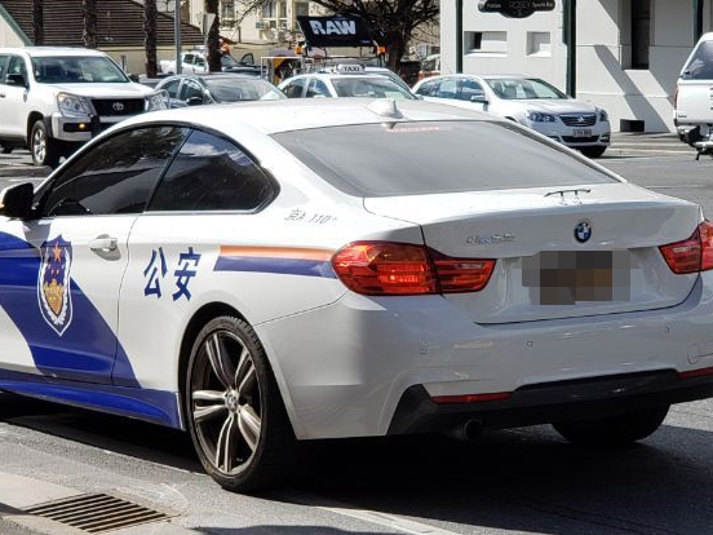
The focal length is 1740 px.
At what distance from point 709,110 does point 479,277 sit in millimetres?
17635

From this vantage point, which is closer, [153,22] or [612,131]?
[612,131]

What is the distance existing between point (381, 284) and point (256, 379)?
69cm

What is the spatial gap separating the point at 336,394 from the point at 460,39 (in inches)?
1462

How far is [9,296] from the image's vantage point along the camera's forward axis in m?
7.77

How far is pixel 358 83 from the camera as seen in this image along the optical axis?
104 ft

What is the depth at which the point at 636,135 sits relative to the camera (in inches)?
1541

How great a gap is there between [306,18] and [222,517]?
158 feet

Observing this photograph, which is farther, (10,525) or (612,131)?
(612,131)

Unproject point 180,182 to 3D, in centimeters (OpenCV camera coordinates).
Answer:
(-72, -34, 709)

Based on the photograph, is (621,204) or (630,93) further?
(630,93)

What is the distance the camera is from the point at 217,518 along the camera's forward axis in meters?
6.12

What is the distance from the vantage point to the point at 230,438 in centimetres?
649

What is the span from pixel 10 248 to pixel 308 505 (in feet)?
7.29

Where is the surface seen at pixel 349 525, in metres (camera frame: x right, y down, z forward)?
(-0.02, 0.89, 6.00)

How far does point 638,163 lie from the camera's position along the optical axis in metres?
28.9

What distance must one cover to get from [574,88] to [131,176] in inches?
1258

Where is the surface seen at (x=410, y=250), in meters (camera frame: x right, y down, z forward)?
(0.18, -0.06, 5.97)

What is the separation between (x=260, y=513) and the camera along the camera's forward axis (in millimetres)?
6193

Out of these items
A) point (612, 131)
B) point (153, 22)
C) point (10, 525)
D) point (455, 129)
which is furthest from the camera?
point (153, 22)

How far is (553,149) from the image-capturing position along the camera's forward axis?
7.27 m

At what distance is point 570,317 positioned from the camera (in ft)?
20.1

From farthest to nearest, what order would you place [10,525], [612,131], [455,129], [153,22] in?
[153,22] > [612,131] > [455,129] > [10,525]
